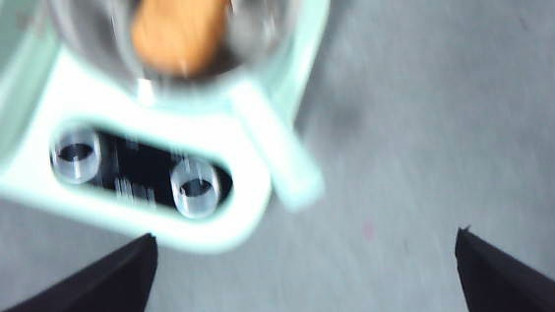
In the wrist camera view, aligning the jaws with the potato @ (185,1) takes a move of 2.9 in left and 2.1 in up.
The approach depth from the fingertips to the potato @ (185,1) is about 6.8 in.
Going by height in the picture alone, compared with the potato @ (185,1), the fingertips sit lower.
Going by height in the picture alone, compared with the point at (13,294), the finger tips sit higher.
